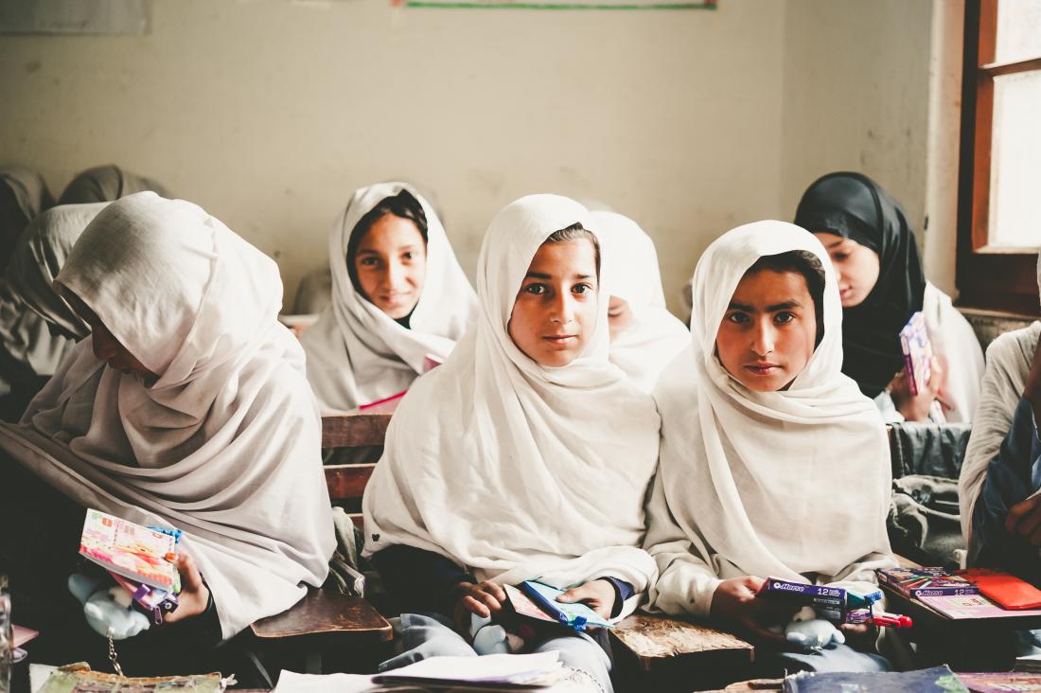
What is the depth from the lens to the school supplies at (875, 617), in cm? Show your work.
Edge pixels: (846, 616), (912, 622)
Actual size across the line of sight ≈ 13.5 cm
Size in pixels = √((912 − 846)² + (622 − 616)²) = 66 px
Focal length ≈ 970 px
Depth = focal length × actual size ÷ size in pixels = 970 × 13.5 ÷ 66 = 198.4 cm
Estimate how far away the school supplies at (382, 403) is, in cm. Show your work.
Edge pixels: (358, 410), (406, 393)
Actual size across the line of sight ≈ 17.7 cm
Size in pixels = √((406 − 358)² + (410 − 393)²) = 51 px
Depth = focal length × actual size ÷ size in pixels = 970 × 17.7 ÷ 51 = 336.6 cm
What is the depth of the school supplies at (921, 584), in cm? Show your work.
Edge pixels: (879, 584), (969, 582)
Actual size across the line of sight ≈ 18.7 cm
Size in pixels = √((969 − 879)² + (584 − 582)²) = 90 px
Depth = focal length × actual size ÷ size in pixels = 970 × 18.7 ÷ 90 = 201.5 cm
